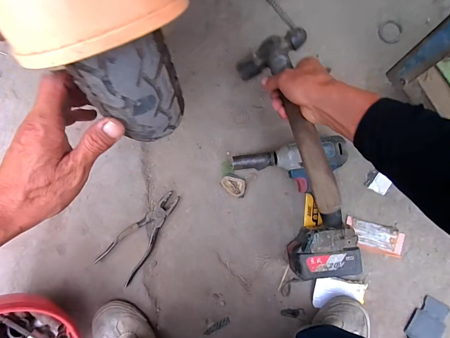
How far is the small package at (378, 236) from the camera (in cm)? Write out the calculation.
Opposite edges: (345, 221), (404, 237)
Actual span parallel to the image plane ≈ 11.9 cm
Span in the image = sqrt((404 - 345)^2 + (237 - 221)^2) = 61 px
Focal length ≈ 260 px
Depth = focal length * actual span / span in the image = 260 * 11.9 / 61 = 50.7 cm
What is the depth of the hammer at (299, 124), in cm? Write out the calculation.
Opposite edges: (288, 30), (327, 214)
Actual span parallel to the image plane ≈ 28.2 cm
Span in the image = sqrt((327 - 288)^2 + (214 - 30)^2) = 188 px
Depth = focal length * actual span / span in the image = 260 * 28.2 / 188 = 39.0 cm
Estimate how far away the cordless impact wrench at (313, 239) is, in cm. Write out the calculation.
Opposite edges: (290, 143), (306, 280)
Actual span parallel to the image plane ≈ 25.4 cm
Span in the image = sqrt((306 - 290)^2 + (280 - 143)^2) = 138 px
Depth = focal length * actual span / span in the image = 260 * 25.4 / 138 = 47.9 cm
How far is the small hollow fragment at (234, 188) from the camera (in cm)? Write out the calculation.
Opposite edges: (220, 182), (245, 188)
Actual span parallel to the image plane ≈ 5.1 cm
Span in the image = sqrt((245 - 220)^2 + (188 - 182)^2) = 26 px
Depth = focal length * actual span / span in the image = 260 * 5.1 / 26 = 51.0 cm
